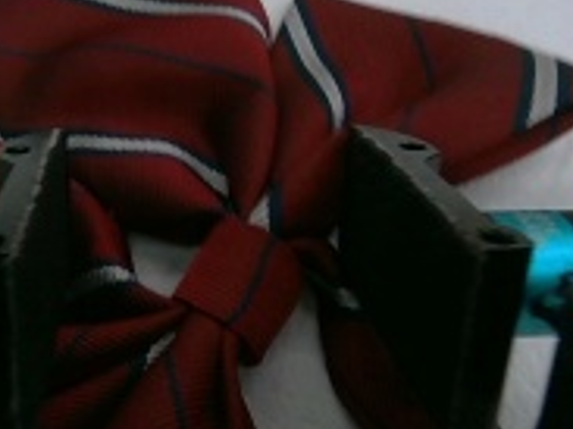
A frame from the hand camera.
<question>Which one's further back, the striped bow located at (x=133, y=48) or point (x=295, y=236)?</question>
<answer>That would be the striped bow located at (x=133, y=48).</answer>
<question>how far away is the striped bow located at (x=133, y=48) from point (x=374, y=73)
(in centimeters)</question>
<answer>About 4 cm apart.</answer>
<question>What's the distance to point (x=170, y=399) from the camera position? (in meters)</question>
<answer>That's 0.09 m.</answer>
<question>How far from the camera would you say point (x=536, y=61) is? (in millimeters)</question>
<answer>The depth is 120 mm.</answer>
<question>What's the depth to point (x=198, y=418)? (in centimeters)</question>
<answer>9 cm from the camera.</answer>
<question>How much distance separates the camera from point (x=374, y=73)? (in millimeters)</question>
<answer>It's 126 mm away.</answer>
